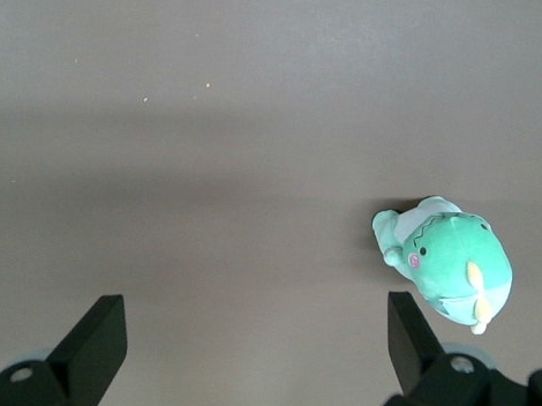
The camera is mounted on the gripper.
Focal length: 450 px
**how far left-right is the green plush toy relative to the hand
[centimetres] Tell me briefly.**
16.7cm to the right or so.

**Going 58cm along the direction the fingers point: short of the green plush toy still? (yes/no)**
No.

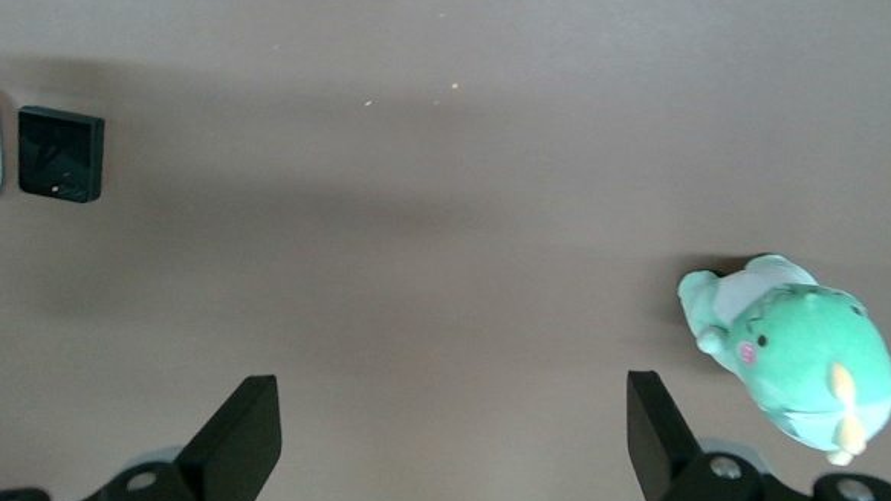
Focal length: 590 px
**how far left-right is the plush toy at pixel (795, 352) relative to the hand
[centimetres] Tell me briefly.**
21.5cm to the right or so.

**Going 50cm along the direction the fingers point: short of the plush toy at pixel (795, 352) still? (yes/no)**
No.

